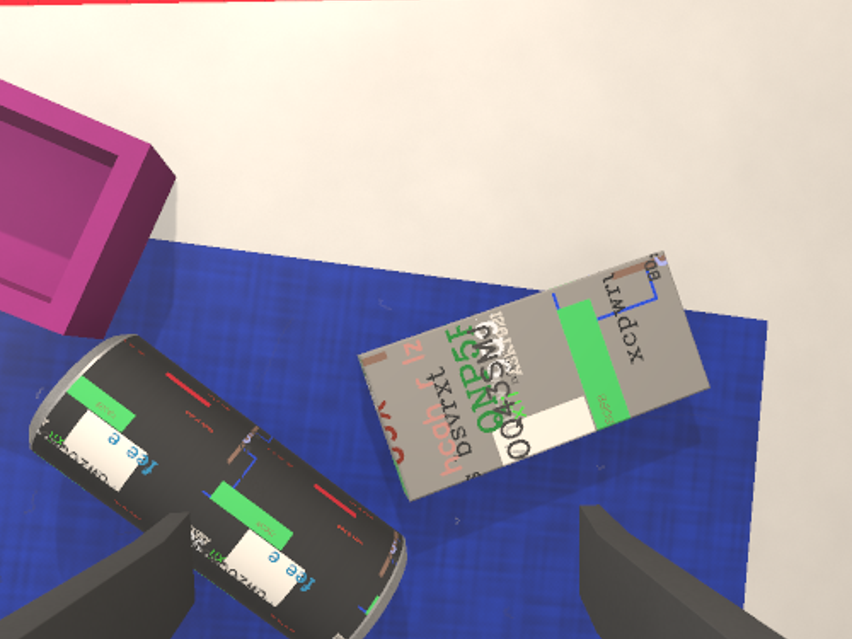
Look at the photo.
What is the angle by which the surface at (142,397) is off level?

32 deg

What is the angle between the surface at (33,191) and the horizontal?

0 deg

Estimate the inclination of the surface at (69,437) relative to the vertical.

68 deg

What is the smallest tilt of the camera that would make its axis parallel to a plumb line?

9 deg

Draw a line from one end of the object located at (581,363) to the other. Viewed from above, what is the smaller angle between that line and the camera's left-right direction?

19 deg

